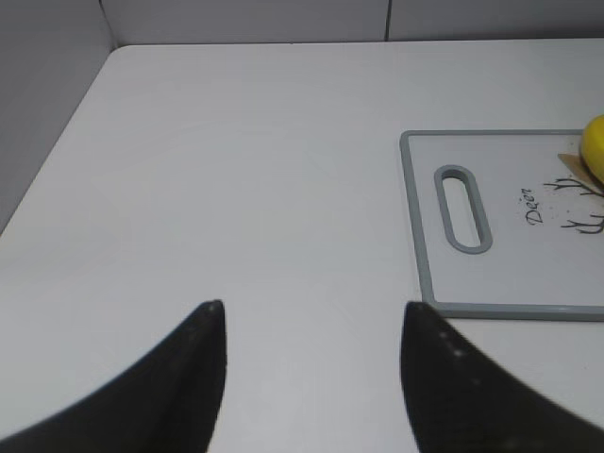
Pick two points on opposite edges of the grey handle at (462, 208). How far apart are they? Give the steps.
True size ≈ 4.0 cm
Endpoints: (441, 214), (481, 204)
Size in the image = √((481 - 441)² + (214 - 204)²) = 41 px
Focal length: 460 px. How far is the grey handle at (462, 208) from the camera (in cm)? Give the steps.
Distance = focal length · true size / size in the image = 460 · 4.0 / 41 = 44.9 cm
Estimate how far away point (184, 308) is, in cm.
39.3
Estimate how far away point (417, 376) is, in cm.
10.5
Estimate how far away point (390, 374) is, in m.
0.35
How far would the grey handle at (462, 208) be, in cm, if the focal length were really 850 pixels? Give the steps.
Distance = focal length · true size / size in the image = 850 · 4.0 / 41 = 82.9 cm
